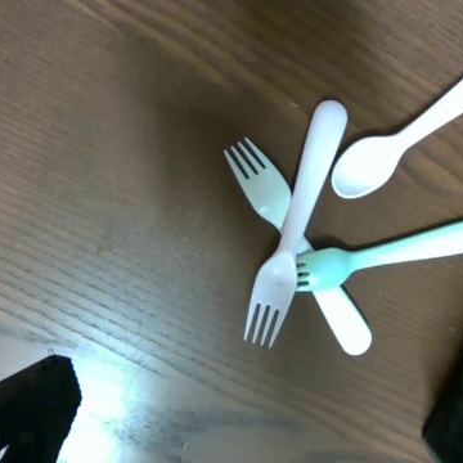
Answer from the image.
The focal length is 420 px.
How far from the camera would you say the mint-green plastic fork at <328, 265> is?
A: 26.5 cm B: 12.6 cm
A
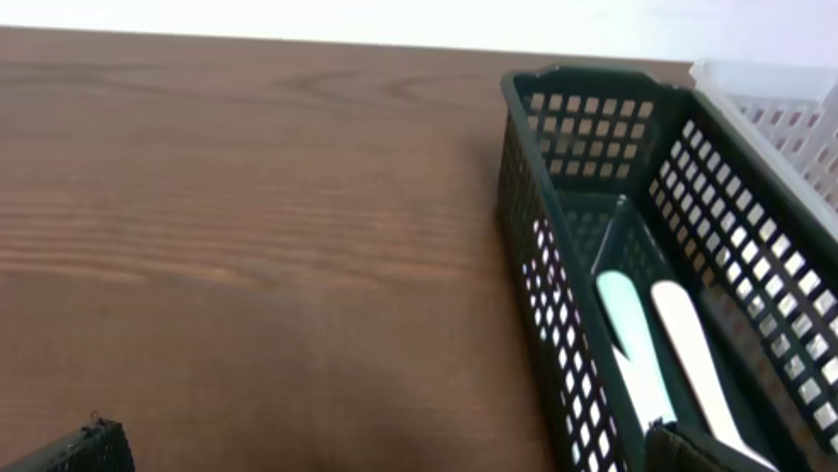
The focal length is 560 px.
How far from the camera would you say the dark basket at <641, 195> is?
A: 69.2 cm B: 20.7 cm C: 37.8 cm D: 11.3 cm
C
